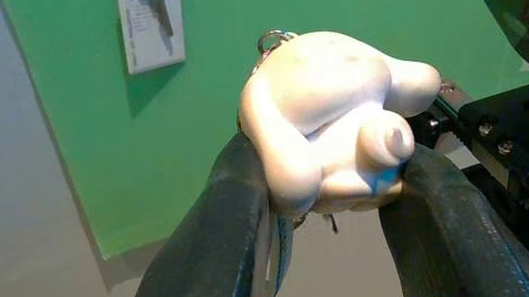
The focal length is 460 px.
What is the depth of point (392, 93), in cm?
10.3
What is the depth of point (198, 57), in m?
0.41
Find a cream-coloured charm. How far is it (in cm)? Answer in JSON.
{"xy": [325, 105], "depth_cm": 8.8}
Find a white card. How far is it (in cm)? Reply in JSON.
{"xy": [150, 48], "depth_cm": 37.7}
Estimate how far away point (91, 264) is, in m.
0.48
